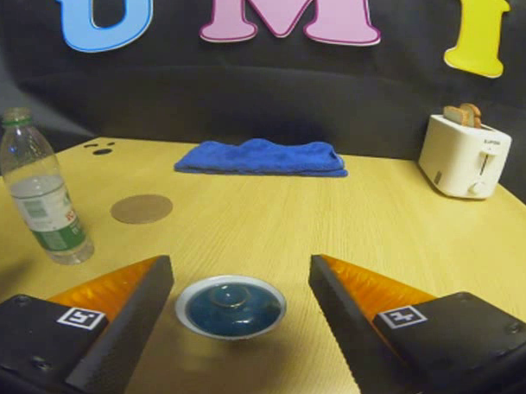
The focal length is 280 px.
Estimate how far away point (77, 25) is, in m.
0.591
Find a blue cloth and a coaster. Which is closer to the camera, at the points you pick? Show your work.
Blue cloth: at (261, 157), depth ≈ 58.8 cm
Coaster: at (142, 208), depth ≈ 43.0 cm
Comparison: 43.0 < 58.8
Closer: coaster
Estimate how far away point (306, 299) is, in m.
0.239
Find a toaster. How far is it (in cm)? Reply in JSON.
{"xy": [465, 153], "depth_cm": 36.9}
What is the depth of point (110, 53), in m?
0.629
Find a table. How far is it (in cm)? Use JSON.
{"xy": [291, 225], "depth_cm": 37.6}
